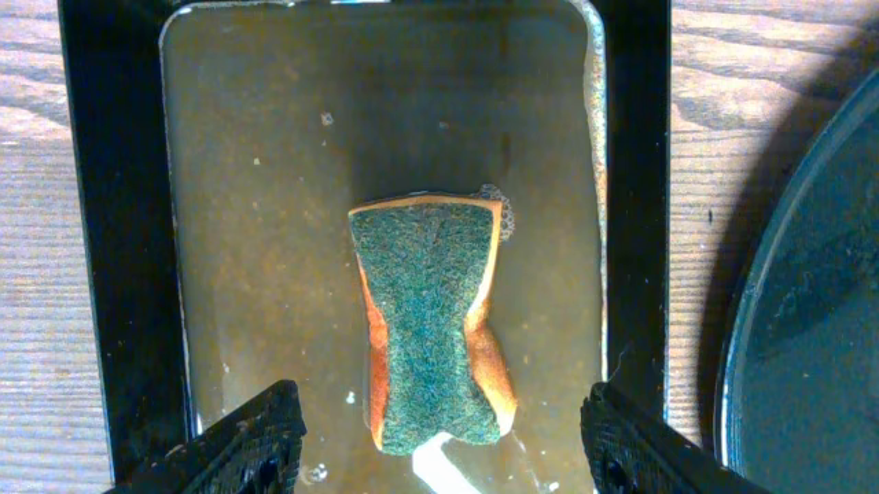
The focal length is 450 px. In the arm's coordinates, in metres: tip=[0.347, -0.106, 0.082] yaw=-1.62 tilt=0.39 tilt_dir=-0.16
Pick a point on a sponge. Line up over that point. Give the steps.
Sponge: pixel (429, 323)
Going straight down, the gripper lands at: (432, 336)
Offset right in the image ≈ -0.001 m
Offset up in the image ≈ 0.005 m
Image right, in the arm's axes = (cos(yaw), sin(yaw)) = (cos(-1.62), sin(-1.62)) = (-0.049, -0.999)
Image up, in the arm's axes = (-sin(yaw), cos(yaw)) = (0.999, -0.049)
Move = offset right * image right + offset up * image up = -0.001 * (-0.049, -0.999) + 0.005 * (0.999, -0.049) = (0.005, 0.001) m
New position = tip + move = (0.347, -0.106) + (0.005, 0.001) = (0.352, -0.105) m
Distance to move = sqrt(0.005^2 + 0.001^2) = 0.005 m
Lined up before the move (within 0.02 m)? 0.005 < 0.02, so yes
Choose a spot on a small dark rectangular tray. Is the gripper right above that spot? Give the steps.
Small dark rectangular tray: pixel (110, 275)
Going straight down, the gripper lands at: (432, 336)
Offset right in the image ≈ -0.106 m
Offset up in the image ≈ 0.020 m
Image right, in the arm's axes = (cos(yaw), sin(yaw)) = (cos(-1.62), sin(-1.62)) = (-0.049, -0.999)
Image up, in the arm's axes = (-sin(yaw), cos(yaw)) = (0.999, -0.049)
Move = offset right * image right + offset up * image up = -0.106 * (-0.049, -0.999) + 0.020 * (0.999, -0.049) = (0.025, 0.105) m
New position = tip + move = (0.347, -0.106) + (0.025, 0.105) = (0.372, -0.001) m
Distance to move = sqrt(0.025^2 + 0.105^2) = 0.108 m
Lined up (within 0.02 m)? 0.108 >= 0.02, so no
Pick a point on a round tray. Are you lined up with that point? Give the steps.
Round tray: pixel (811, 302)
Going straight down, the gripper lands at: (432, 336)
Offset right in the image ≈ 0.157 m
Offset up in the image ≈ 0.007 m
Image right, in the arm's axes = (cos(yaw), sin(yaw)) = (cos(-1.62), sin(-1.62)) = (-0.049, -0.999)
Image up, in the arm's axes = (-sin(yaw), cos(yaw)) = (0.999, -0.049)
Move = offset right * image right + offset up * image up = 0.157 * (-0.049, -0.999) + 0.007 * (0.999, -0.049) = (-0.001, -0.157) m
New position = tip + move = (0.347, -0.106) + (-0.001, -0.157) = (0.346, -0.263) m
Distance to move = sqrt((-0.001)^2 + (-0.157)^2) = 0.157 m
Lined up (within 0.02 m)? 0.157 >= 0.02, so no
